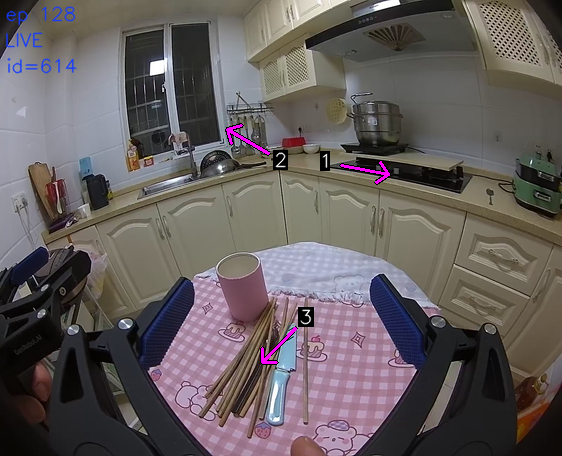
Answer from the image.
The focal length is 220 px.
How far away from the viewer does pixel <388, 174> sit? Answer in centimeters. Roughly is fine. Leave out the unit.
90
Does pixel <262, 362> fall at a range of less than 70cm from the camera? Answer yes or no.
yes
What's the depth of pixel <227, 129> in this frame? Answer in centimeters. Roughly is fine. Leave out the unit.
179
